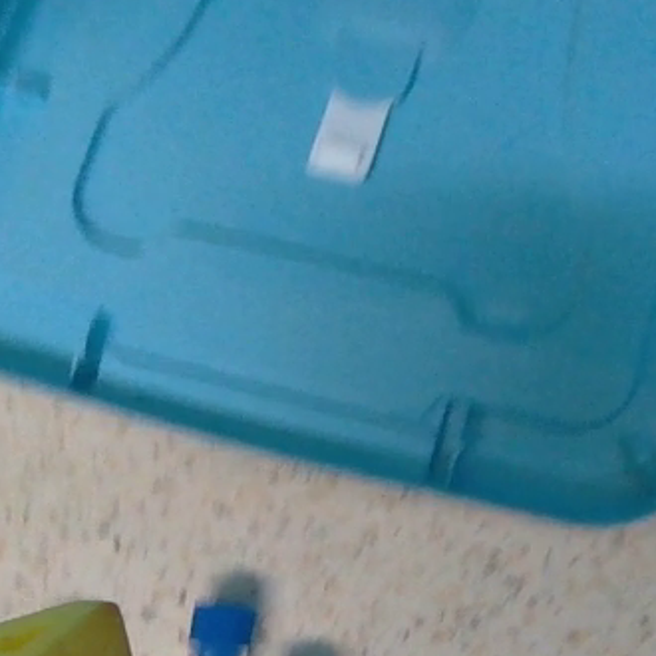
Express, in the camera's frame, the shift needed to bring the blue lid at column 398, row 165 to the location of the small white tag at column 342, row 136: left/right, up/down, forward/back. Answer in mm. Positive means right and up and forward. [-17, 10, 3]
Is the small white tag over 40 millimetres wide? no
